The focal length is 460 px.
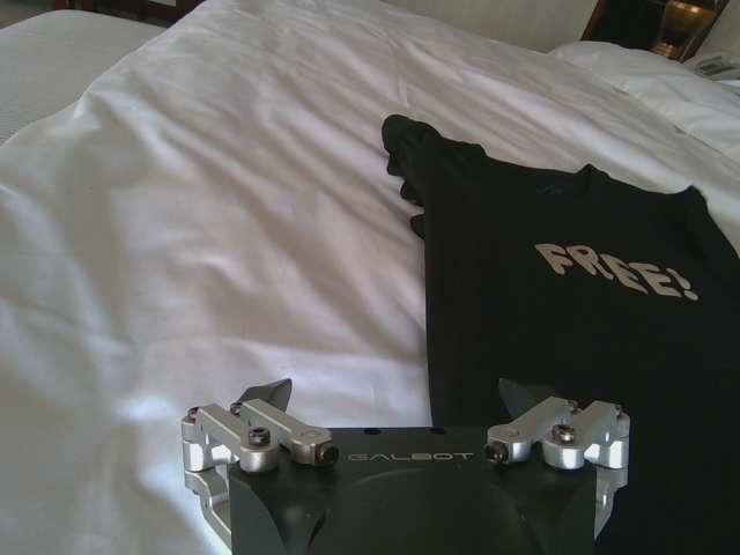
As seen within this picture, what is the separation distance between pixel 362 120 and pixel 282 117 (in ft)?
0.331

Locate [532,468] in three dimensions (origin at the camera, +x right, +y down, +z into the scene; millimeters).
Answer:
(43, 50, 122)

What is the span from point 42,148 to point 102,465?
0.913 feet

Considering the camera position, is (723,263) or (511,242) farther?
(723,263)

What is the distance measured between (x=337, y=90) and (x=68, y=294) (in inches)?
19.49

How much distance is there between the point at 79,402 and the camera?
22.1 cm

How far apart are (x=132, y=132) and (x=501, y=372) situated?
389 mm

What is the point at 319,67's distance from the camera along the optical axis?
2.448 ft

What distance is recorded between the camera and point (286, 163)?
44.7 centimetres

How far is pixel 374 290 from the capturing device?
332 millimetres

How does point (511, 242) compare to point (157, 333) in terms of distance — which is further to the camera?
point (511, 242)

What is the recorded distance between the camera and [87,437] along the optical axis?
21.0 cm

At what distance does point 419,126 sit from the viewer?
489 mm

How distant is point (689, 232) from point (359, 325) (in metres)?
0.485

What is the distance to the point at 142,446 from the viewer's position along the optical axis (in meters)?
0.214

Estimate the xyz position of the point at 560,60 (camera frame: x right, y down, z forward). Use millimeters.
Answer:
(619, -736, 1492)

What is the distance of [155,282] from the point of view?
0.953 feet

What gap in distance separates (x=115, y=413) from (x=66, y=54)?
1.111m

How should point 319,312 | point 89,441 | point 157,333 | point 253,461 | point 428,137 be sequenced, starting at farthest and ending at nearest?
point 428,137
point 319,312
point 157,333
point 89,441
point 253,461

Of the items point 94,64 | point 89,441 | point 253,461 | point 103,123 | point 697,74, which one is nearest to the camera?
point 253,461

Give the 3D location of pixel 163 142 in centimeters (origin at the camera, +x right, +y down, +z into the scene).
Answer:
(-19.3, -13.0, 41.9)

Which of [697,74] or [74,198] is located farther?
[697,74]

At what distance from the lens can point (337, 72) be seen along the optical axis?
29.15 inches
